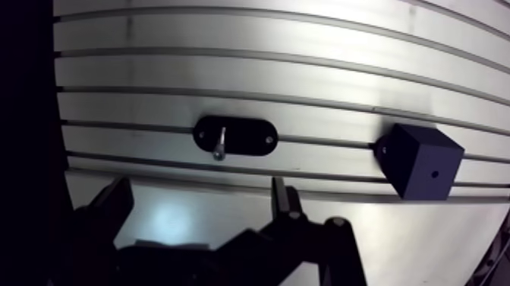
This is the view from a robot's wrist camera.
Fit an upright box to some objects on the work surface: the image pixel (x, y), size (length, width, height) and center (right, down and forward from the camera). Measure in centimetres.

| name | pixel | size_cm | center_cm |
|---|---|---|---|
| dark blue box | [420, 163] | [9.5, 7.8, 6.7] | [20.8, 1.9, 33.1] |

